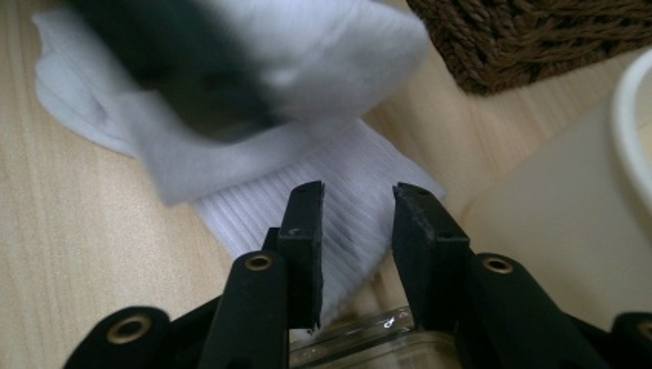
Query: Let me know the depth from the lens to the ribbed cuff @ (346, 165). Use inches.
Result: roughly 4.8 inches
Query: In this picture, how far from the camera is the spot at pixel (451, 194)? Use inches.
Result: roughly 5.3 inches
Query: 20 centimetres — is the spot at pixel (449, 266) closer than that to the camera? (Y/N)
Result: Y
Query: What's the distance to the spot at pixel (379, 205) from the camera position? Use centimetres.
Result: roughly 11.5 centimetres
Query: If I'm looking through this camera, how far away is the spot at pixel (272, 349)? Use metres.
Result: roughly 0.046 metres
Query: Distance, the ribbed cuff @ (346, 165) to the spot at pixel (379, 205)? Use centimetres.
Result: roughly 1.9 centimetres
